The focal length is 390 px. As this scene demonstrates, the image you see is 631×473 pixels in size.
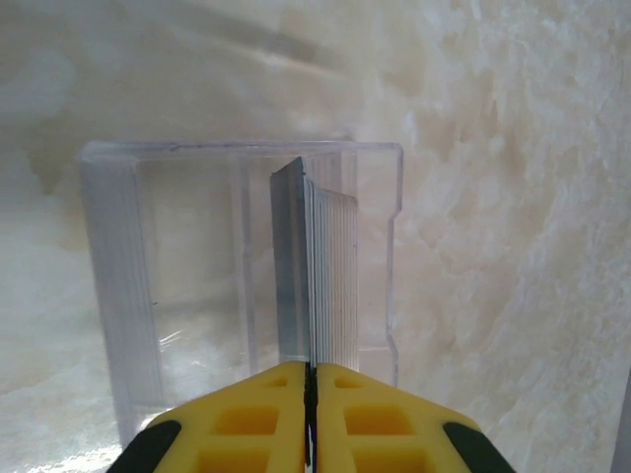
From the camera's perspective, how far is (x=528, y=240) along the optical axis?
286mm

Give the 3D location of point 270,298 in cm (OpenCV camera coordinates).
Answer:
(-1.7, 2.5, 16.8)

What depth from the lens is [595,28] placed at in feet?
0.957

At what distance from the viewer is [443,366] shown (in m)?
0.250

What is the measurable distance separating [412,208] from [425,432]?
160mm

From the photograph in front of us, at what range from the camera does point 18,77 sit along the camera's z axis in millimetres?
109

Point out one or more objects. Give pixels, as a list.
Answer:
- clear case (119,277)
- credit cards (315,267)

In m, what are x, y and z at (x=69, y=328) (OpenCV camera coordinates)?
(-0.079, 0.029, 0.126)

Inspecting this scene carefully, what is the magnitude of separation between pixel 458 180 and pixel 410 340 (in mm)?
98

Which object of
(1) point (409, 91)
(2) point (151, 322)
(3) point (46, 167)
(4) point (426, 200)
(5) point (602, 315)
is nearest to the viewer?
(3) point (46, 167)

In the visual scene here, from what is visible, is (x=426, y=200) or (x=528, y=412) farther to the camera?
(x=528, y=412)

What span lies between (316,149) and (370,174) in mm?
34

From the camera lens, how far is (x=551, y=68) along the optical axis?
0.266 m

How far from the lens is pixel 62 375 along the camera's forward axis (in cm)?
12.7

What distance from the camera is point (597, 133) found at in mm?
324

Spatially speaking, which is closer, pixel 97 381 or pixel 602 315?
pixel 97 381

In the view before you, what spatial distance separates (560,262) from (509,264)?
82 mm

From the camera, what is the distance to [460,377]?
0.865 ft
